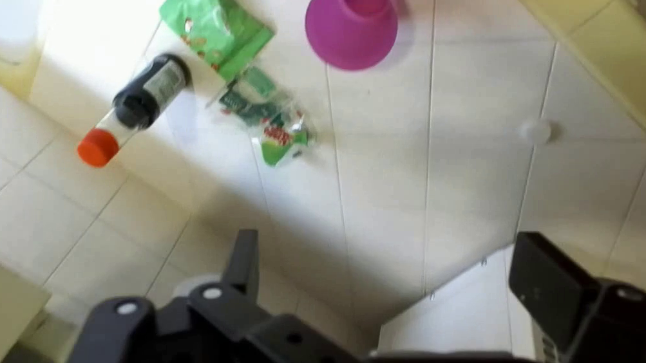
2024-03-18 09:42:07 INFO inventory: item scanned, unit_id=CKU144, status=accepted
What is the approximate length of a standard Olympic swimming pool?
50 metres
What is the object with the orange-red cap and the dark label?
A bottle
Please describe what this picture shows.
The picture shows a white tiled surface holding a bottle, a green packet, a clear and green wrapper and a purple item, with black gripper parts visible along the lower edge.
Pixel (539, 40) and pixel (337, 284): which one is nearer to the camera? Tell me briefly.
Pixel (539, 40), I think.
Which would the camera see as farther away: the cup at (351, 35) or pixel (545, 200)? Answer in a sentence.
It would be pixel (545, 200).
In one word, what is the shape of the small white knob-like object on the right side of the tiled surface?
Round
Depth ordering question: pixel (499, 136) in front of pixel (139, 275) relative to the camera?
yes
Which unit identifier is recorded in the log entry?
CKU144
